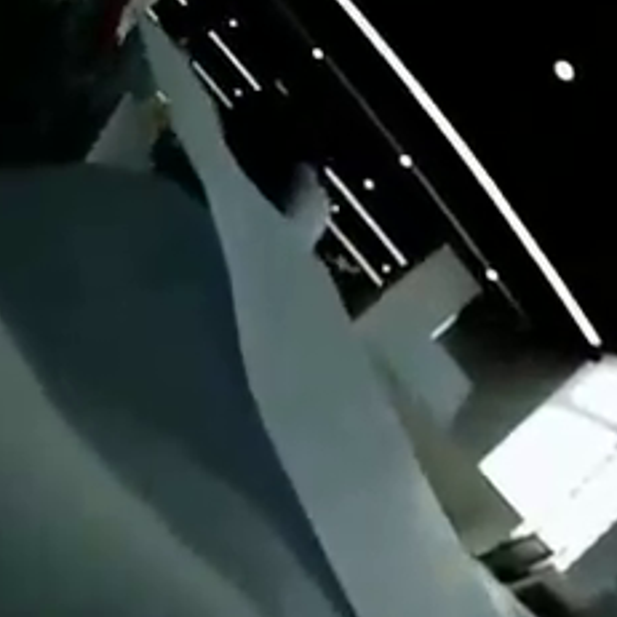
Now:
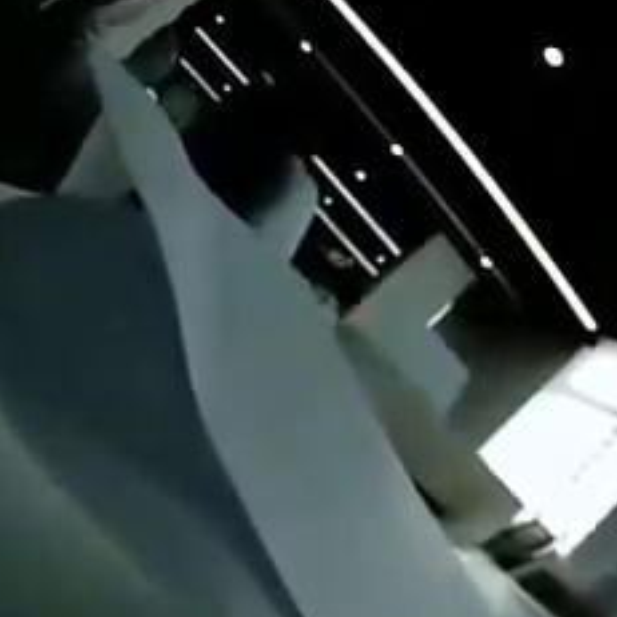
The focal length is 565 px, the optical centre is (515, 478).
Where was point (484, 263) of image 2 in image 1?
[490, 275]
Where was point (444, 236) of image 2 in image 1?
[450, 247]
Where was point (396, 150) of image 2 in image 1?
[405, 161]
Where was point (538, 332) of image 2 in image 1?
[541, 346]
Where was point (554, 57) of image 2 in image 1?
[565, 72]
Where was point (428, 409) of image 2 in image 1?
[431, 421]
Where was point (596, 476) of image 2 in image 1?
[596, 492]
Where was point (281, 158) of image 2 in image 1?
[293, 166]
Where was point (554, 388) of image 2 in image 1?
[556, 403]
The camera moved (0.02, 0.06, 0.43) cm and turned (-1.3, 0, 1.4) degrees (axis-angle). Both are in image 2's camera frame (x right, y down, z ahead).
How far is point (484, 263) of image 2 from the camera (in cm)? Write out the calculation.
Match in image 1: (490, 275)
Lens distortion: too large to triangulate
Estimated depth: about 542.8 cm
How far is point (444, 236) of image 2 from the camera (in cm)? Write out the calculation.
Match in image 1: (450, 247)
Lens distortion: too large to triangulate
Estimated depth: about 549.1 cm
